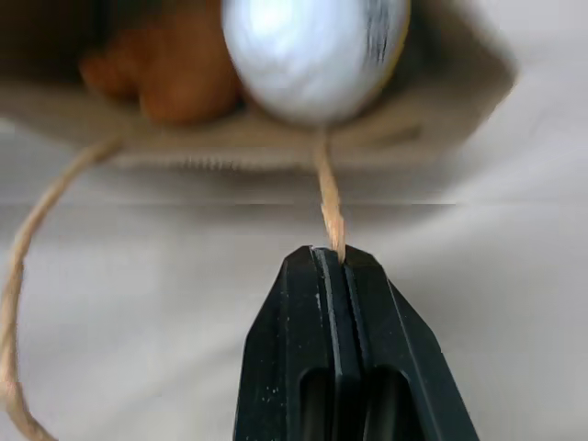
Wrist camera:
The point at (287, 317) is how far from the point at (420, 345)? Answer in cm. Just the number.
Answer: 2.3
What depth would a depth sensor at the camera report for the point at (420, 345)? Answer in cm. Just the number.
Answer: 6.0
depth from camera for the point at (288, 67)
Answer in cm. Just the number.
Answer: 12.9
Okay, the point at (287, 317) versus the point at (135, 251): which one's closer to the camera?
Answer: point at (287, 317)
depth of the point at (319, 78)
Answer in cm. Just the number.
Answer: 12.9
